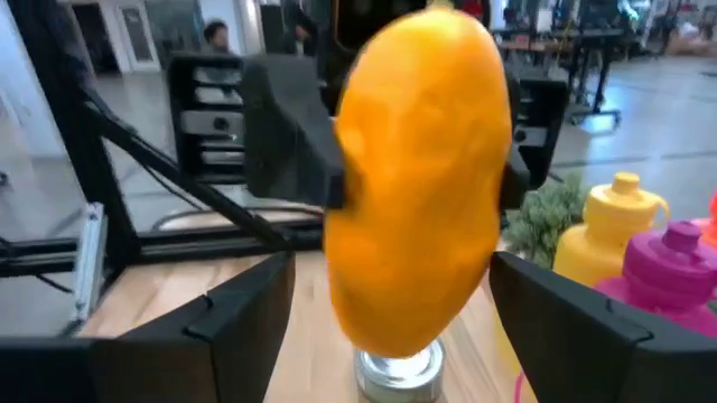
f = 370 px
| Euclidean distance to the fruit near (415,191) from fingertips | 3.0 centimetres |
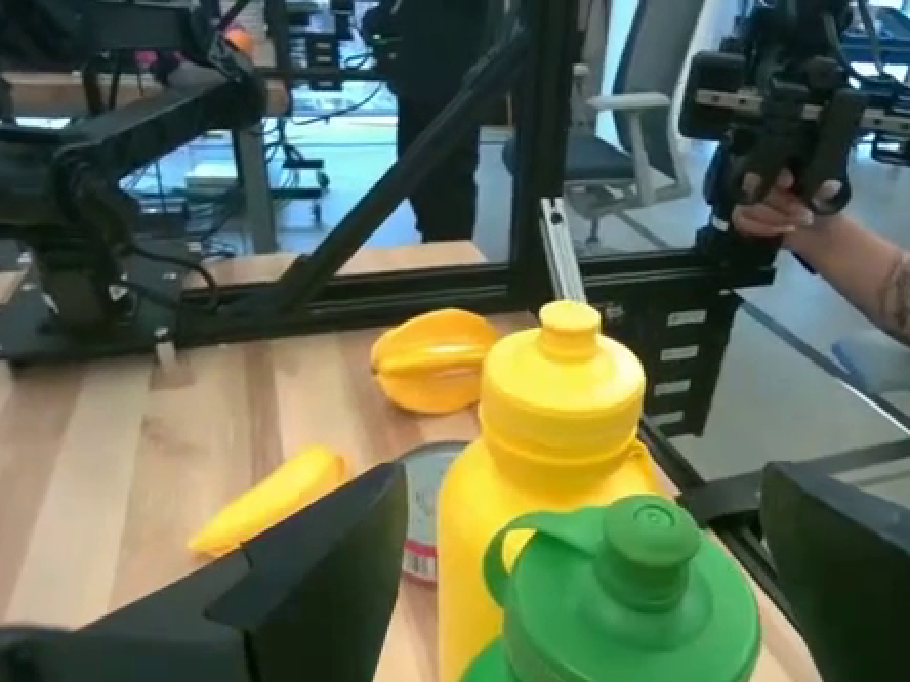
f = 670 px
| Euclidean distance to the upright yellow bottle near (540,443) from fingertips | 7.3 centimetres |
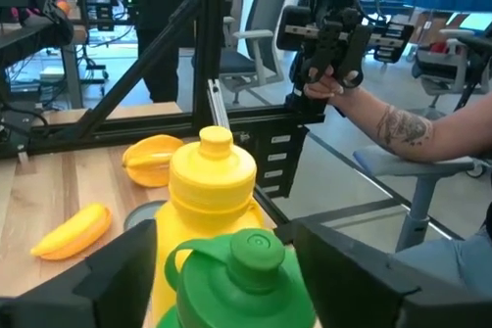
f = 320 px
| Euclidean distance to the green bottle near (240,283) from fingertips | 1.7 centimetres |
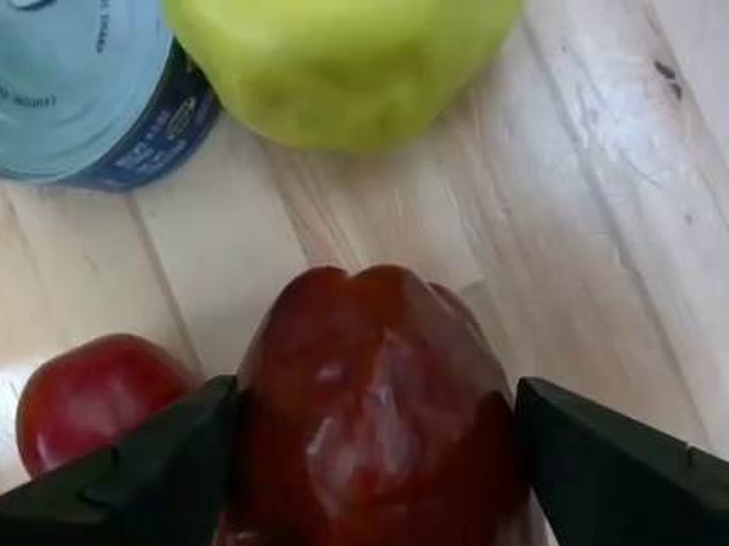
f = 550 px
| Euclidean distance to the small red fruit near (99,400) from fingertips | 7.2 centimetres |
